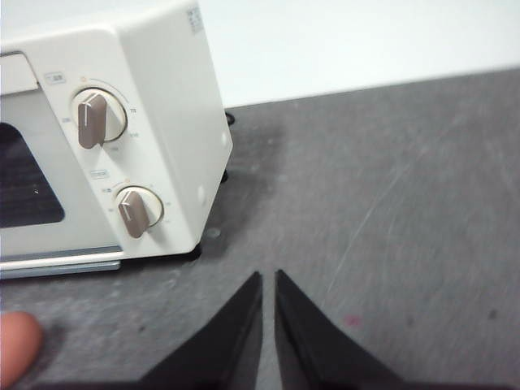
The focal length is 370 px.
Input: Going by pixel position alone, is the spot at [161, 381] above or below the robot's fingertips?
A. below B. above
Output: A
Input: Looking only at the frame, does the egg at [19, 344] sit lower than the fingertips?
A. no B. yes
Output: B
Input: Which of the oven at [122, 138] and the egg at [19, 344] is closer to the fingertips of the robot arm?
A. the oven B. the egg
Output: A
